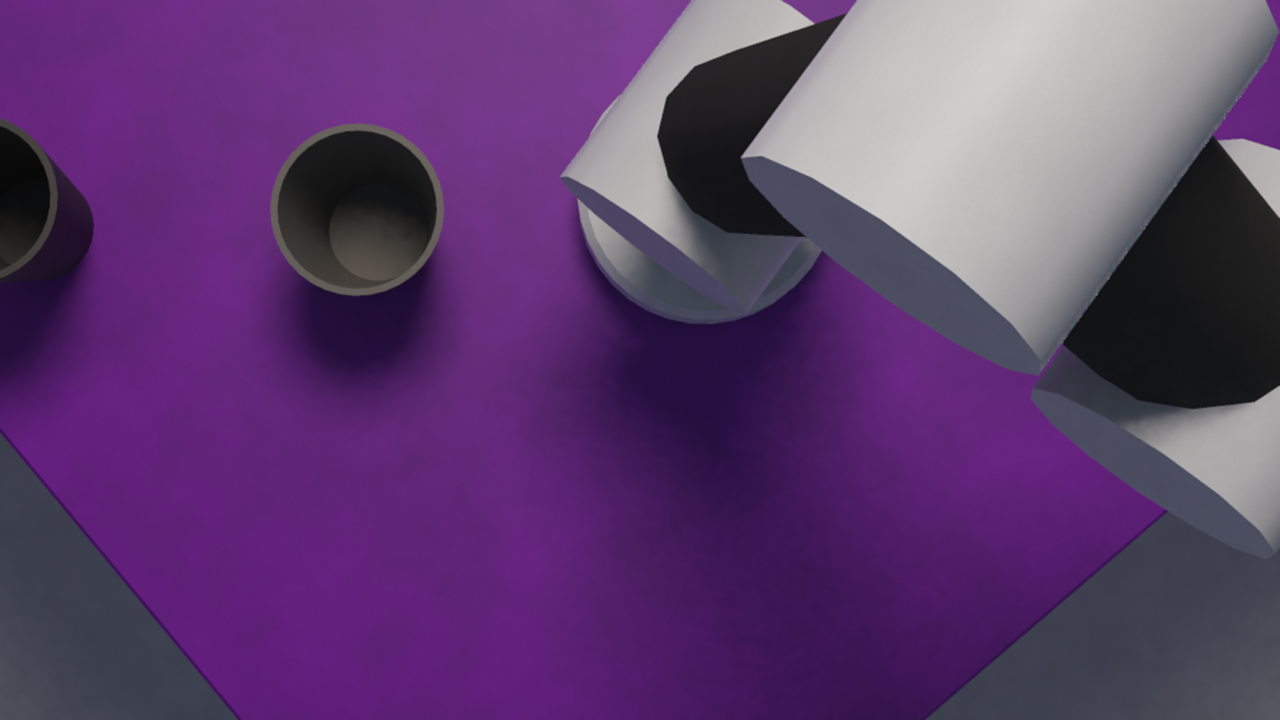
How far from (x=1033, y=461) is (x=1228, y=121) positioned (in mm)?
191

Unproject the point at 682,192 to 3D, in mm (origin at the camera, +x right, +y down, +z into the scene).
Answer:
(16, -62, 733)

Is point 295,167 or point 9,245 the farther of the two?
point 9,245

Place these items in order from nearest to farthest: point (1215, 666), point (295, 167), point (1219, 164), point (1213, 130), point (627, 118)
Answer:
point (1213, 130) → point (1219, 164) → point (627, 118) → point (295, 167) → point (1215, 666)

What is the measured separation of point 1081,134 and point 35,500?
1535 millimetres

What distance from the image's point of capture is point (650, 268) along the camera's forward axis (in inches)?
35.84

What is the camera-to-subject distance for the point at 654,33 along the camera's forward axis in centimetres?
95.1

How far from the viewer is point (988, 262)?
1.480 ft

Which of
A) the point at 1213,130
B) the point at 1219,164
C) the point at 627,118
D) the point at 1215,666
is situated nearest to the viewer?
the point at 1213,130

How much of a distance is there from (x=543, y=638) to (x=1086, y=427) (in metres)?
0.38

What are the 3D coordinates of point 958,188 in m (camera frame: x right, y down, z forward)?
(0.073, -0.039, 0.449)

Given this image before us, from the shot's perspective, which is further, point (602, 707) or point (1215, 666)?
point (1215, 666)

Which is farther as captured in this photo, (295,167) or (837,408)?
(837,408)

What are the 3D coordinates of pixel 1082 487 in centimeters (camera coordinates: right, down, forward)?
(21.2, 6.1, 94.6)

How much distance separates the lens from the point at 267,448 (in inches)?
36.86

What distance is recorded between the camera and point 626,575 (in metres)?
0.94

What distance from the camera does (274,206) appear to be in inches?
33.57

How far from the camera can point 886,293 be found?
0.53 metres

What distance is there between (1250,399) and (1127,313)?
3.18 inches

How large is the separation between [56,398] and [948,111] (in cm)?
60.0

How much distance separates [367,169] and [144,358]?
0.14 meters

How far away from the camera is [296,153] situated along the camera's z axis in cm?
85.4

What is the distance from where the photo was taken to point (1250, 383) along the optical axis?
1.897ft
